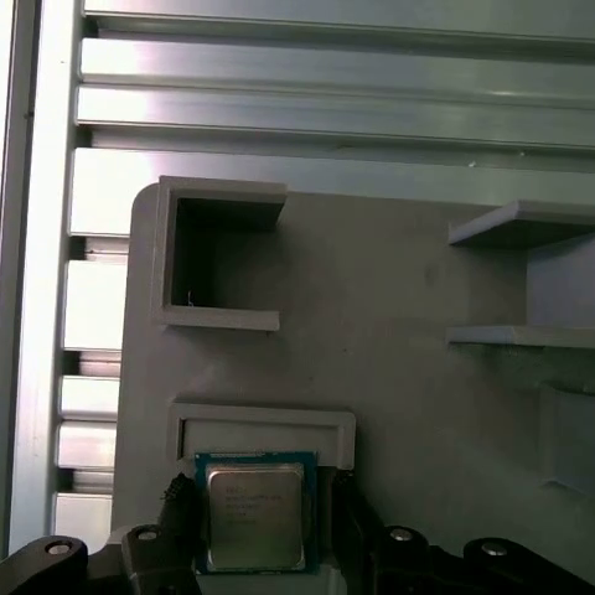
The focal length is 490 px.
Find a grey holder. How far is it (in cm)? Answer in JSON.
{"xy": [575, 248], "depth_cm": 14.4}
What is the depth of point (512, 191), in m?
0.17
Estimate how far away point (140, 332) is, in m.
0.16
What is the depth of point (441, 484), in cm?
16.4
